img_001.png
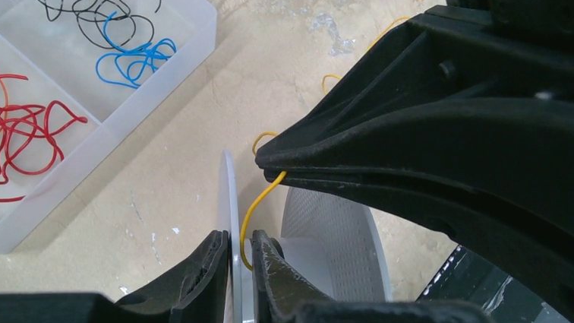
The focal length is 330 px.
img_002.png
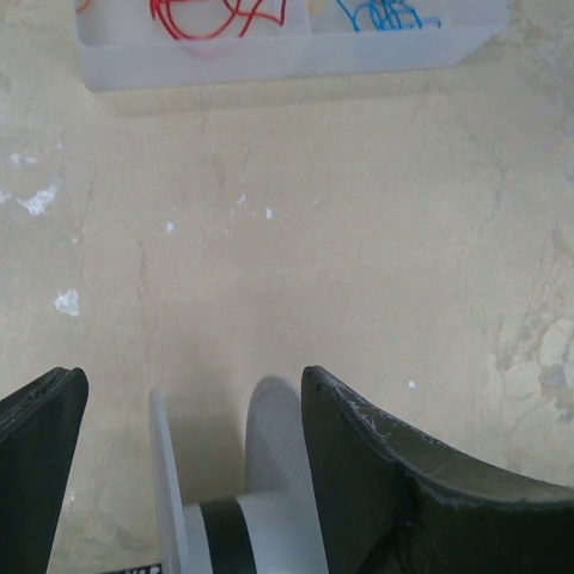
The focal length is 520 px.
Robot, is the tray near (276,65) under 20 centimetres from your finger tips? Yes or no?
No
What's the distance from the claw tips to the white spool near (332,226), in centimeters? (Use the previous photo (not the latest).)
Around 5.8 centimetres, I'd say.
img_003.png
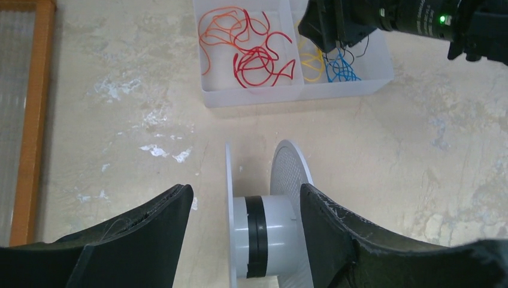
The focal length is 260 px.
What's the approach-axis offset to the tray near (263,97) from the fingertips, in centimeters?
About 23.3 centimetres.
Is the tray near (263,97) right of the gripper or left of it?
Should be right.
